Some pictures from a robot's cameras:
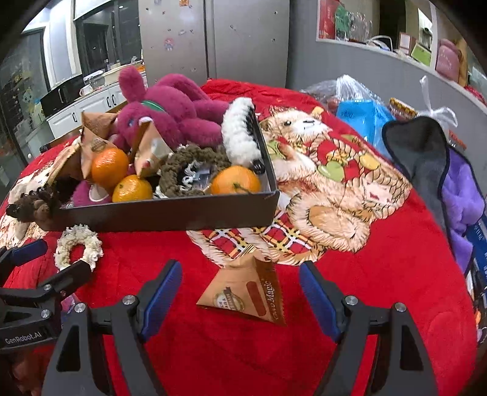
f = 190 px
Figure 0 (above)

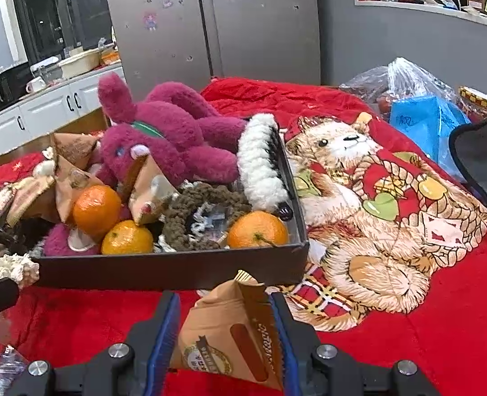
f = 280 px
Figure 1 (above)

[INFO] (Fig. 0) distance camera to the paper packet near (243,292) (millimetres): 94
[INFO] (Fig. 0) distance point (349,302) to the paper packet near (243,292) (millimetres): 55
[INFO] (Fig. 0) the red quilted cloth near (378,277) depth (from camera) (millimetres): 120
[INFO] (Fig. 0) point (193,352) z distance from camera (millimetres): 94
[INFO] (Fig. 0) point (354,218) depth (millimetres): 161
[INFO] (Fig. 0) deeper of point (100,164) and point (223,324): point (100,164)
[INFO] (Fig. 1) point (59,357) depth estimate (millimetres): 137
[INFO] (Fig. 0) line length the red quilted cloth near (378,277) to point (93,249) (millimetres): 250
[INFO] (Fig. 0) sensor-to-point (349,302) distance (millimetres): 68
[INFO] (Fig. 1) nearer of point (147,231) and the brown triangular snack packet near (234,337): brown triangular snack packet near (234,337)
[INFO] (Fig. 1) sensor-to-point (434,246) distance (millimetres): 190
